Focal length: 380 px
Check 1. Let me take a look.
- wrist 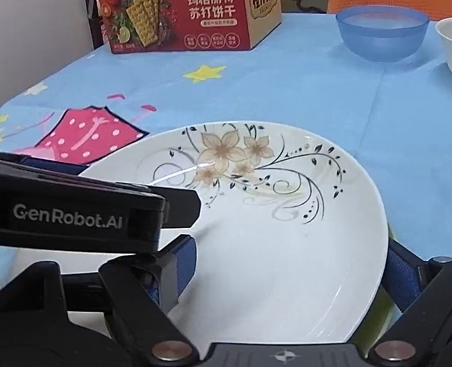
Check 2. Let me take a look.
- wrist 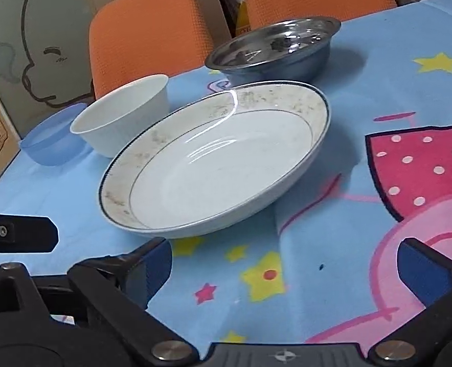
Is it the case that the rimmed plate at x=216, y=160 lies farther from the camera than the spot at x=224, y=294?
yes
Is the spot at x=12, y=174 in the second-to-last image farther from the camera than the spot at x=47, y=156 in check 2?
no
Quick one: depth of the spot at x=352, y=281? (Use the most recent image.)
16.5 cm
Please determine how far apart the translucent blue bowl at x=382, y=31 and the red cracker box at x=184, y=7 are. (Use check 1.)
24.7 cm
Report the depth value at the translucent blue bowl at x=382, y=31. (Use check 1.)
31.6 cm
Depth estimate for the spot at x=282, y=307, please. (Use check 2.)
17.0 cm
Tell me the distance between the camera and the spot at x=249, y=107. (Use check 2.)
32.3 cm
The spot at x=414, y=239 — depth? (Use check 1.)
17.9 cm
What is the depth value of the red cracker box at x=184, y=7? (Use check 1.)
44.0 cm
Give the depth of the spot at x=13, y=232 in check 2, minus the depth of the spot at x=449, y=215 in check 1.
-2.4 cm
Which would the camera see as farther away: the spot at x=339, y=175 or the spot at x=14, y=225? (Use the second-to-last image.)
the spot at x=339, y=175
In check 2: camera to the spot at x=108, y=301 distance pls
7.6 cm
